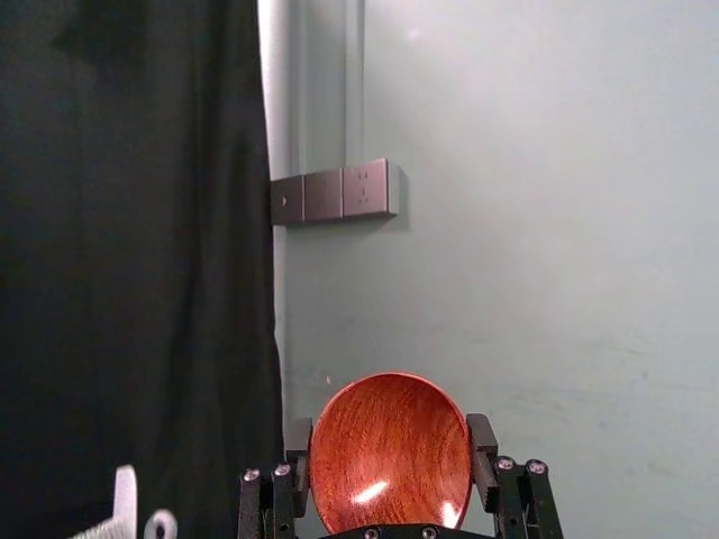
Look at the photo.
Quick one: point [231, 474] or point [35, 508], which is farther out from the camera?
[1] point [231, 474]
[2] point [35, 508]
1
For this image, determine the depth of point [636, 272].
[1] 959 mm
[2] 550 mm
2
Camera distance of point [190, 157]?
[1] 811 mm
[2] 1720 mm
[3] 383 mm
[4] 3646 mm
1
Work out how far point [57, 165] is from the camera's viewpoint.
[1] 459 mm
[2] 685 mm
2
